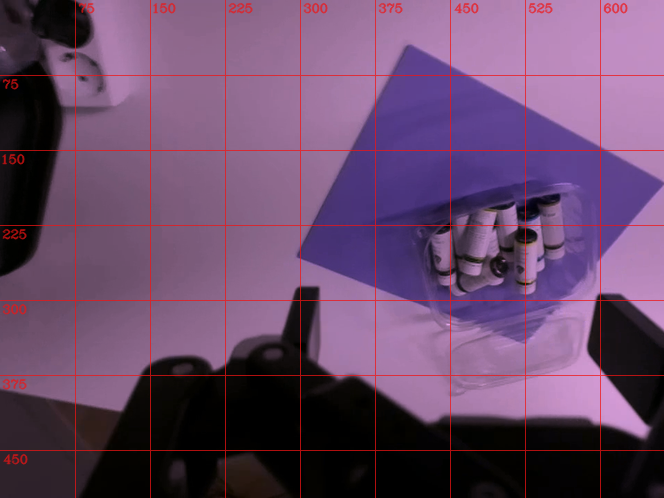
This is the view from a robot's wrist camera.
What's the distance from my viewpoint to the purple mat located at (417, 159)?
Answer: Approx. 519 millimetres
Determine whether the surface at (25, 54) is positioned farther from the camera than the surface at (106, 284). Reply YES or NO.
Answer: NO
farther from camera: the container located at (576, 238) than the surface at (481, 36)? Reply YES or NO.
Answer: YES
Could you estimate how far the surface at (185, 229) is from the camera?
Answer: Approx. 569 millimetres
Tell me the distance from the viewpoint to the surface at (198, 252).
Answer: Approx. 584 millimetres
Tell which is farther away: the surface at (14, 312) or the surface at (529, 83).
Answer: The surface at (14, 312)
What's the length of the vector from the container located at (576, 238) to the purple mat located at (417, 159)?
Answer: Approx. 215 millimetres
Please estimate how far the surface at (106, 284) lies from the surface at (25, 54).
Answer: Approx. 267 millimetres
